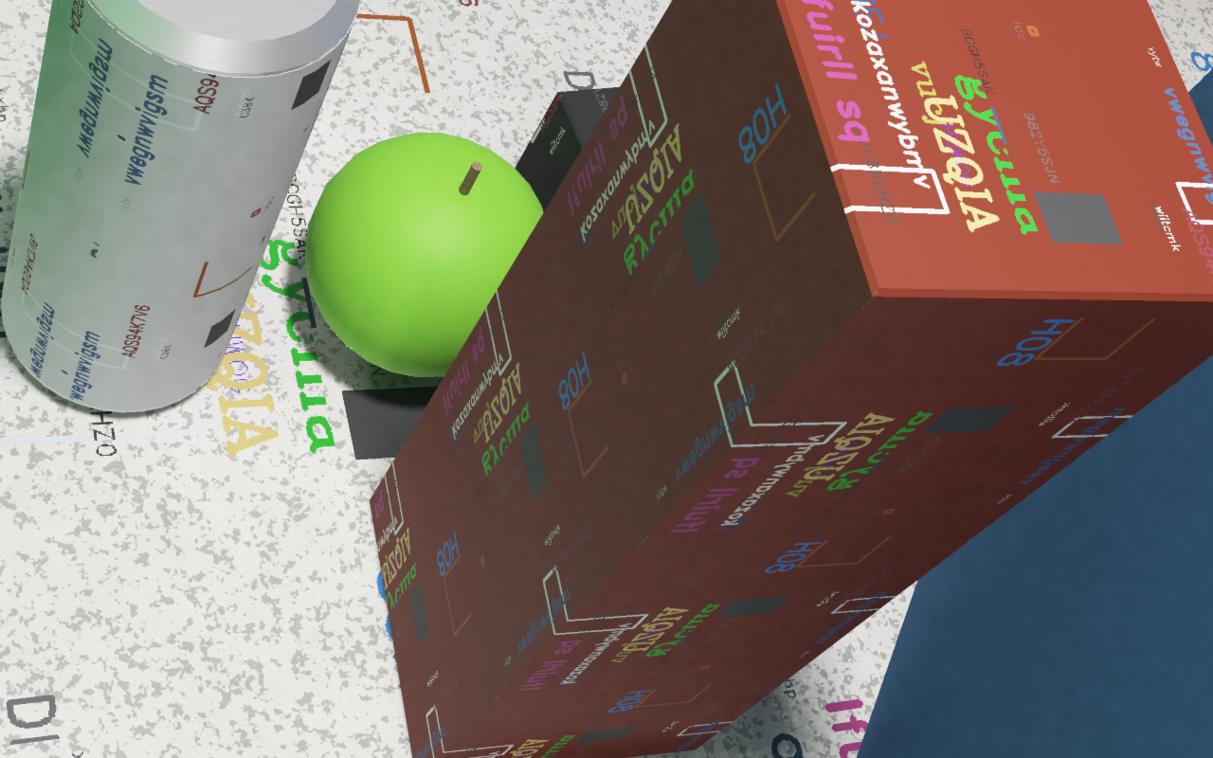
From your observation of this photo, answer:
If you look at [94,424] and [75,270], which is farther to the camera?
[94,424]

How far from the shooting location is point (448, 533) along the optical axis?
365 mm

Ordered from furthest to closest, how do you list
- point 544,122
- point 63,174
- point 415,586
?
1. point 544,122
2. point 415,586
3. point 63,174

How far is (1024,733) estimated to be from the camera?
0.348 meters

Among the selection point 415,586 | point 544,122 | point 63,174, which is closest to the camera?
point 63,174

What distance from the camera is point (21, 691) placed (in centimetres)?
36.4

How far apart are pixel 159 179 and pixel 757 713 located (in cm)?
20.0

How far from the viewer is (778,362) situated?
24.2 centimetres

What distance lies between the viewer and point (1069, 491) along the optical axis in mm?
401

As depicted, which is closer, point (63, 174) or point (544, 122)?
point (63, 174)

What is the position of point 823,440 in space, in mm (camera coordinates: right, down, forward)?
(33, 9, 259)

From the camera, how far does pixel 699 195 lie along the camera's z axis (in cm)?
26.2

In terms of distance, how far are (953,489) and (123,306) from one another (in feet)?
0.582

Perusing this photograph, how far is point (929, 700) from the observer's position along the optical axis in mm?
408

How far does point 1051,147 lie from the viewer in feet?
0.810

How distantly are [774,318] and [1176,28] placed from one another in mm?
454

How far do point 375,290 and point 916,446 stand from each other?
0.546ft

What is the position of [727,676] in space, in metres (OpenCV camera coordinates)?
(0.026, 0.063, 0.364)

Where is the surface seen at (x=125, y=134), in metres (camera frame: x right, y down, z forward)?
(-0.088, -0.045, 0.315)

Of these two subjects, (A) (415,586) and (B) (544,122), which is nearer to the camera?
(A) (415,586)

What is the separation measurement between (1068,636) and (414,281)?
163mm

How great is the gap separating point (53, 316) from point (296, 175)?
10.0 centimetres

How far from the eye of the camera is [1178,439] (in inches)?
14.19
